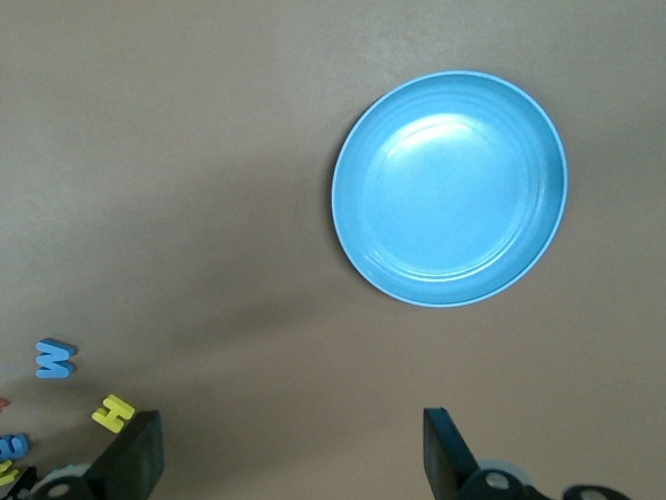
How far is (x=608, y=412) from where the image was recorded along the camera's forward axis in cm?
46.1

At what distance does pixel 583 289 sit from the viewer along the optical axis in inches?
16.72

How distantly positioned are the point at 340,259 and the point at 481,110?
0.572ft

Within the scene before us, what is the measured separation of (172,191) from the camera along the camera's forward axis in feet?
1.270

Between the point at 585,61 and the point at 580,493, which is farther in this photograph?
the point at 585,61

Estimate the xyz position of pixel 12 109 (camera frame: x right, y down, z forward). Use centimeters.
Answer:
(-27.0, -11.8, 36.4)

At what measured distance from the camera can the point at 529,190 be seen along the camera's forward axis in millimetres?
391

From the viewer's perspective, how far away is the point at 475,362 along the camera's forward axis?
441mm

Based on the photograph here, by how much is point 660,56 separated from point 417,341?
1.049 feet

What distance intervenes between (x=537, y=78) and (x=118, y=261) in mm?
400

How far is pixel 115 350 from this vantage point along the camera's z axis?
42.4 cm

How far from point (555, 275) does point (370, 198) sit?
192 millimetres

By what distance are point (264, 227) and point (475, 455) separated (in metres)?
0.328

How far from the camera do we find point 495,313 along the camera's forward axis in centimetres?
42.8

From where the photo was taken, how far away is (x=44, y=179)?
38.0cm

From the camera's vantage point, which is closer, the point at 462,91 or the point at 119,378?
the point at 462,91

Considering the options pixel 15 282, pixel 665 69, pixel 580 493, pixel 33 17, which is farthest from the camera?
pixel 15 282

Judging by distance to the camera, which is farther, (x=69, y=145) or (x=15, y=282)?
(x=15, y=282)

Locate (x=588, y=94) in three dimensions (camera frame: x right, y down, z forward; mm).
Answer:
(217, -132, 380)

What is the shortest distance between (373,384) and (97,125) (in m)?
0.347

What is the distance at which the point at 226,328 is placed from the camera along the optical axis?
42.2cm

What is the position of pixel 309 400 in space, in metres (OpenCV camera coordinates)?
(-0.024, 0.152, 0.446)

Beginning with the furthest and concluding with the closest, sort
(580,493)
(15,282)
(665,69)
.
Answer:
(15,282) > (665,69) > (580,493)
